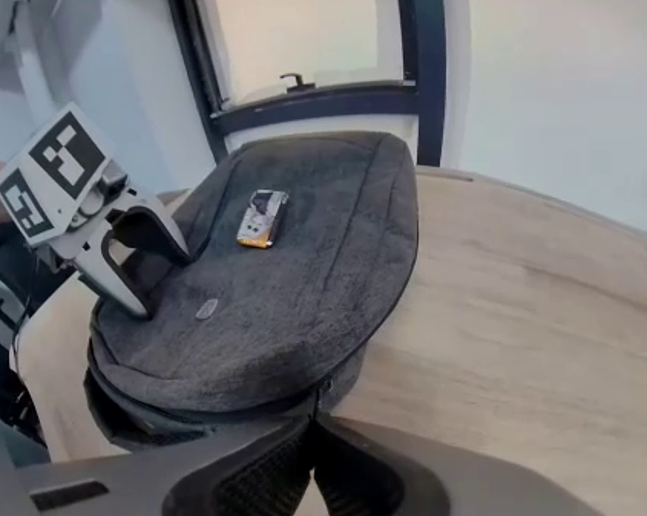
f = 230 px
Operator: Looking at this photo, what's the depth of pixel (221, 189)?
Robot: 0.285 meters or so.
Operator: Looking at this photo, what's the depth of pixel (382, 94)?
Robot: 0.655 meters or so.
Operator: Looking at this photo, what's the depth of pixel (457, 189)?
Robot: 0.392 meters or so.
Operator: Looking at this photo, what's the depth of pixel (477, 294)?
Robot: 0.192 meters or so.
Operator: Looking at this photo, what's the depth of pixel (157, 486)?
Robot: 0.032 meters or so.
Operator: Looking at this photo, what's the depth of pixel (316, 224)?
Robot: 0.222 meters or so.
